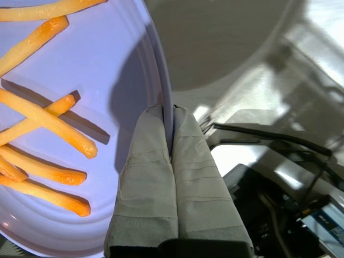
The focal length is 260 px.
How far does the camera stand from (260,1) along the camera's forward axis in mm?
216

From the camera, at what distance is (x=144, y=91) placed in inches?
5.58

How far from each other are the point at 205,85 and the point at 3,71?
0.17 meters

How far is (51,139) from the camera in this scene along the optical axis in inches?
6.70

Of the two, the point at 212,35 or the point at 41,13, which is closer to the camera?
the point at 41,13

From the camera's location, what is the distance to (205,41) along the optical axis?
23.9 cm

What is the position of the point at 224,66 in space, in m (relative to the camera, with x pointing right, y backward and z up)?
(0.045, -0.239, 0.056)

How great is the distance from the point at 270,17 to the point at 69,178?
19.7 cm

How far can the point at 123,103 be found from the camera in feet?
0.49

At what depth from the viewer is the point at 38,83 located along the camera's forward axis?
0.536 ft

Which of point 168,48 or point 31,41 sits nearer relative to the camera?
point 31,41

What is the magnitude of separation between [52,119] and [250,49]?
6.60 inches

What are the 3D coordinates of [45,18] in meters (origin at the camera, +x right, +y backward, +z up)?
(-0.076, -0.149, 0.067)

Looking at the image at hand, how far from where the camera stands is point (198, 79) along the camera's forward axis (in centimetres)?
25.0

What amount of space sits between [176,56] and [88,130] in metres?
0.13

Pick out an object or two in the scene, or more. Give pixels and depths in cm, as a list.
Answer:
- fries [36, 115]: 15.7 cm

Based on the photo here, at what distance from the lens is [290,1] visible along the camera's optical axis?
21.7 cm
